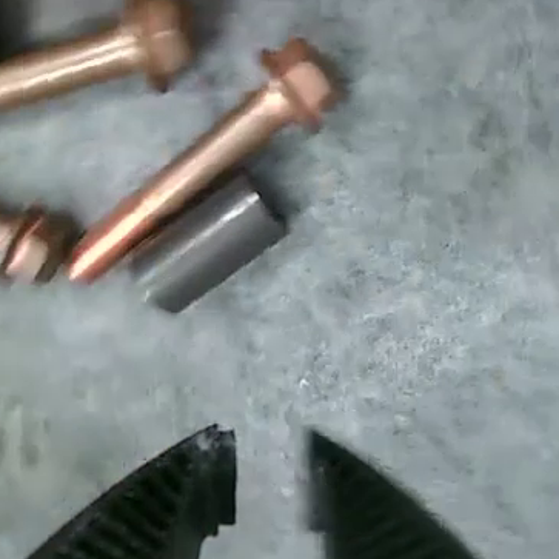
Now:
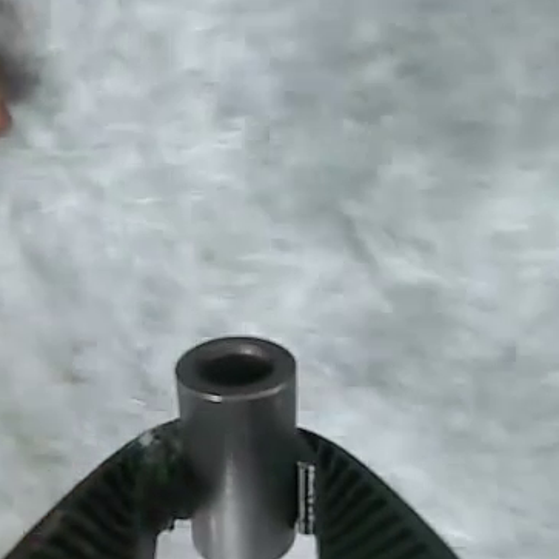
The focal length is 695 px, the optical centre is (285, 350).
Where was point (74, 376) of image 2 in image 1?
[262, 344]
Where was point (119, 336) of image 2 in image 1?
[321, 313]
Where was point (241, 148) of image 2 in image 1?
[502, 162]
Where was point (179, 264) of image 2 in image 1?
[404, 256]
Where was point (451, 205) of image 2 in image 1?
out of view
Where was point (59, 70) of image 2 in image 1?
[369, 53]
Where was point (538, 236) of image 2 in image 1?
out of view
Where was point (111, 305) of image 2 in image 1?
[326, 282]
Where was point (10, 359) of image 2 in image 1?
[208, 313]
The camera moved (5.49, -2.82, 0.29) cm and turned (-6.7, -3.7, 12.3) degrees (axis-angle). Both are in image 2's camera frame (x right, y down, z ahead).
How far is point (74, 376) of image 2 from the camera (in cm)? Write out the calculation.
In image 1: (262, 344)
Lens distortion: small
Corrected for the turn = (262, 344) rotated by (6.7, 3.7, -12.3) degrees = (297, 263)
Disparity in x = 297 - 74 = 223 px
Pixels from centre = 297 - 285 = 12 px
Depth = (focal length * move right - pixels from centre * move ahead) / disparity = (695 * 5.49 - 12 * 0.29) / 223 = (3815.55 - 3.48) / 223 = 3812.07 / 223 = 17.1 cm
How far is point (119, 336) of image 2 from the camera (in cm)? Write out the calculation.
In image 1: (321, 313)
Lens distortion: small
Corrected for the turn = (321, 313) rotated by (6.7, 3.7, -12.3) degrees = (349, 219)
Disparity in x = 349 - 119 = 230 px
Pixels from centre = 349 - 285 = 64 px
Depth = (focal length * move right - pixels from centre * move ahead) / disparity = (695 * 5.49 - 64 * 0.29) / 230 = (3815.55 - 18.56) / 230 = 3796.99 / 230 = 16.5 cm
